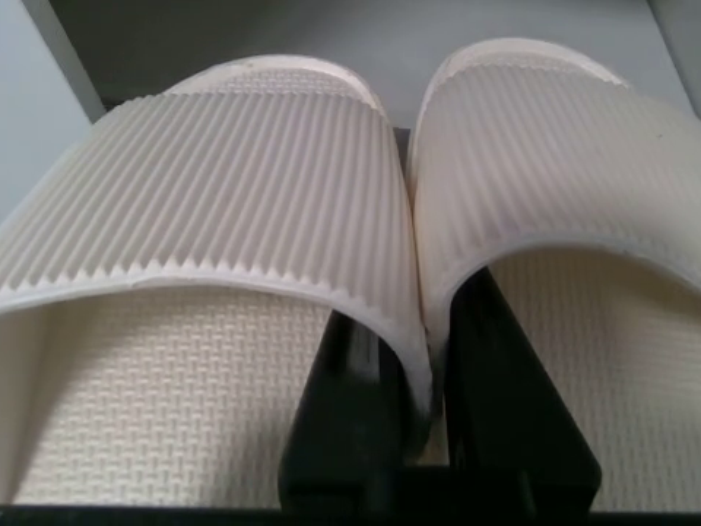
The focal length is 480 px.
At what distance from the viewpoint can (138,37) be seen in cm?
30.1

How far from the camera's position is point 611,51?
262 millimetres

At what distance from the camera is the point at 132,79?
0.287 meters

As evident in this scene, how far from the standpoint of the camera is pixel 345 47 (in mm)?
278
